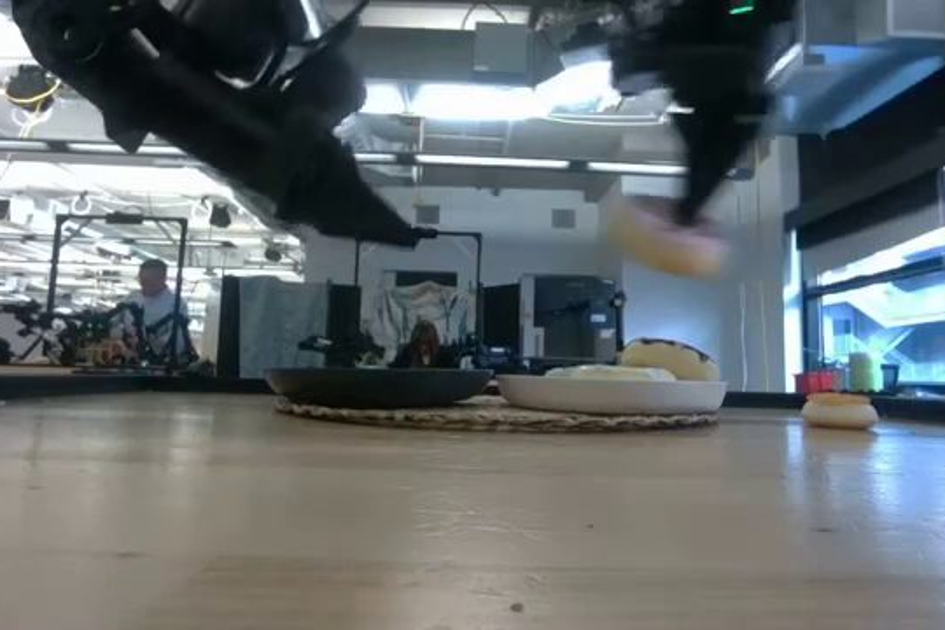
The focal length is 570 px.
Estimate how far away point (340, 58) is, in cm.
38.4
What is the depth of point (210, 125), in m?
0.37
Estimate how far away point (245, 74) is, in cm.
41.6
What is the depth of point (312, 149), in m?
0.32
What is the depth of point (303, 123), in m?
0.32
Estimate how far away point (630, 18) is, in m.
0.37
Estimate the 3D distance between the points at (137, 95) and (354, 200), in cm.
15.2
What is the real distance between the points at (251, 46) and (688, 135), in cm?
30.1
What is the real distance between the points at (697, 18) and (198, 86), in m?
0.33
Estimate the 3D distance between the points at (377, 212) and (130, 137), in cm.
17.7
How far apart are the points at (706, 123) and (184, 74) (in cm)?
33.8
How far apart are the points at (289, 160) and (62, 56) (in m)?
0.19
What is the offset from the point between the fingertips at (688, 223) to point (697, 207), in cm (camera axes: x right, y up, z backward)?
0.2, 0.9, 1.2
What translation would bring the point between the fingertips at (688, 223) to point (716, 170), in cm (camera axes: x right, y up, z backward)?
0.9, 3.1, 2.6
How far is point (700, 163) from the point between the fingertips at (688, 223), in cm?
4.3
